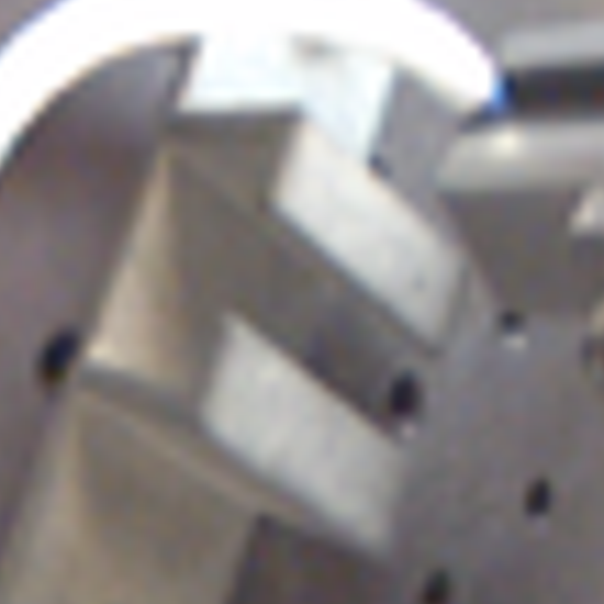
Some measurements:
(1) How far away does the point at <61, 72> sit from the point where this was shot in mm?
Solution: 124
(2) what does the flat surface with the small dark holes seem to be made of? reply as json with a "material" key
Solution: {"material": "metal"}
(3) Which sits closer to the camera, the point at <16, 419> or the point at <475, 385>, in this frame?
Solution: point at <16, 419>
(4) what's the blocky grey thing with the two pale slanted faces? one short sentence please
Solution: it looks like a stepped, machined metal part, though it's too blurry to say exactly what it's for.
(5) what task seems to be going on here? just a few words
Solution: maybe handling or inspecting a part
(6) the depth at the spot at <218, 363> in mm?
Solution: 117
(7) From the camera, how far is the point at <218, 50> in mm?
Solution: 143
